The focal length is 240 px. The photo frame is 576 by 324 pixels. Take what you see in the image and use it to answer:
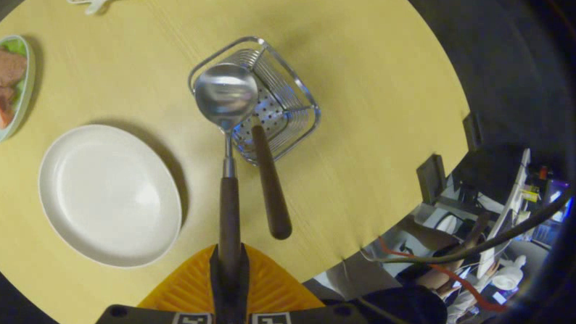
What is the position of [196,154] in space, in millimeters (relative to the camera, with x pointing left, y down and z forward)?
(104, -10, 257)

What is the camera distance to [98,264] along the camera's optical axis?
237mm

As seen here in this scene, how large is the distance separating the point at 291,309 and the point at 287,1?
0.371 metres

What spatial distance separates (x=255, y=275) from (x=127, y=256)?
9.65 inches

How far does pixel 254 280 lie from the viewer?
0.325 feet

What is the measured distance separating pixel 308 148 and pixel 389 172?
0.137m

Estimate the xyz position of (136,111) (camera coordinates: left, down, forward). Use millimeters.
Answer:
(173, -70, 231)

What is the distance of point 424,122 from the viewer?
0.343m

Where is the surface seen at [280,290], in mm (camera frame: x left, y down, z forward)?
(0, 66, 92)

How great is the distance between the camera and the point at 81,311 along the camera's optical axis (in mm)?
232

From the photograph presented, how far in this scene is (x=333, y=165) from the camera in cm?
30.2

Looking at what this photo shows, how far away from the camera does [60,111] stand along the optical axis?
0.196 metres

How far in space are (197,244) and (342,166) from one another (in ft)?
0.720

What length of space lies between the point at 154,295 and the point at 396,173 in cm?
34.5

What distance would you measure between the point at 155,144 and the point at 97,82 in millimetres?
127

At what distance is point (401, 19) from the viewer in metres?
0.312

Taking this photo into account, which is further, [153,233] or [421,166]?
[421,166]

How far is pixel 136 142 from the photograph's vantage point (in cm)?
22.0

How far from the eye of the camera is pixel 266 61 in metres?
0.253

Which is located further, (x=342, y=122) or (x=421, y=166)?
(x=421, y=166)

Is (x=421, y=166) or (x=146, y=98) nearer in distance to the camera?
(x=146, y=98)
